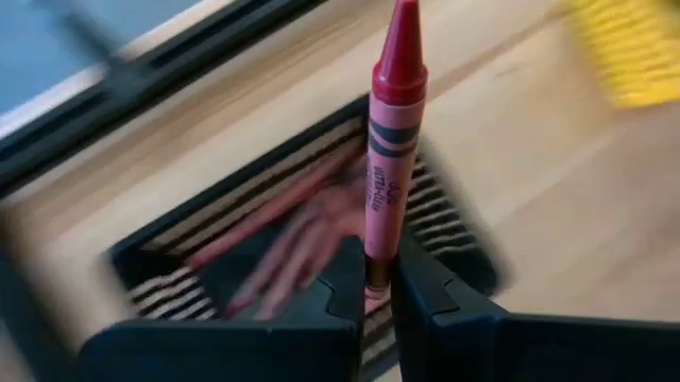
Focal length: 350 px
The distance from the camera to the red crayon at x=390, y=139 is 6.1 centimeters.
The camera sees the surface at x=163, y=237 at a depth of 16.7 centimeters.
The red crayon at x=390, y=139 and the surface at x=350, y=44 sit about 18.7 centimeters from each other.
The surface at x=554, y=205 appears at a camera distance of 21.8 centimeters.
In the comparison between the surface at x=581, y=226 and the surface at x=391, y=215, the closer to the camera is the surface at x=391, y=215.
